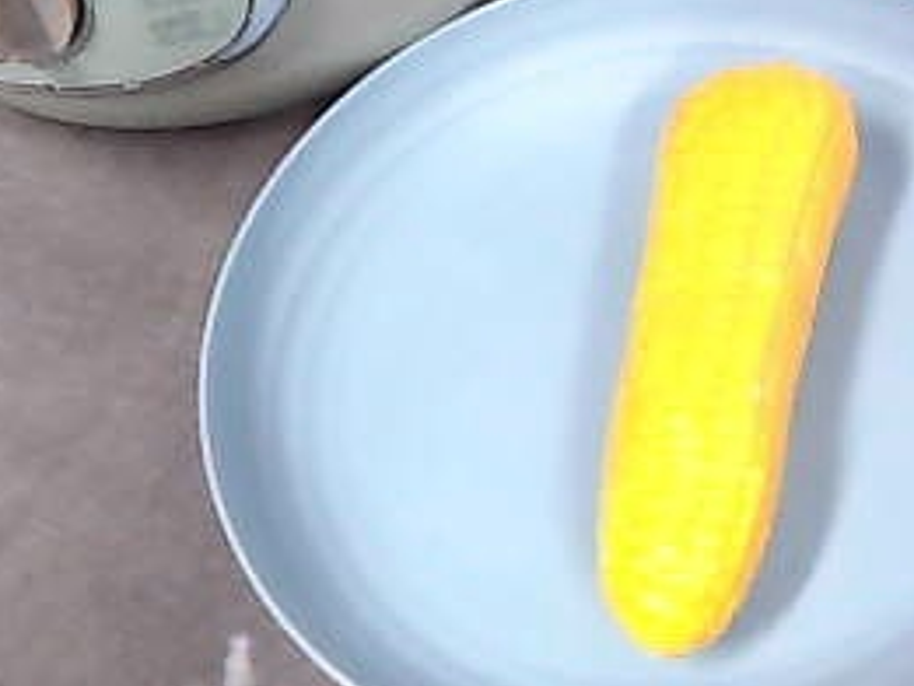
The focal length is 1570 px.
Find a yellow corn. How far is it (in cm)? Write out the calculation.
Location: (754, 152)
Endpoints: (645, 646), (779, 63)
Apparent size = √((779 - 645)² + (646 - 63)²) = 598 px
True size ≈ 13.0 cm
Distance = focal length · true size / apparent size = 1570 · 13.0 / 598 = 34.1 cm
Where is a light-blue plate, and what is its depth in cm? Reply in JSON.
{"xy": [428, 274], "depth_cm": 38.6}
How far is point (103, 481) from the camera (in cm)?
39.5
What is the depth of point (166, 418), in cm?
39.7
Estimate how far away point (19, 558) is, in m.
0.392
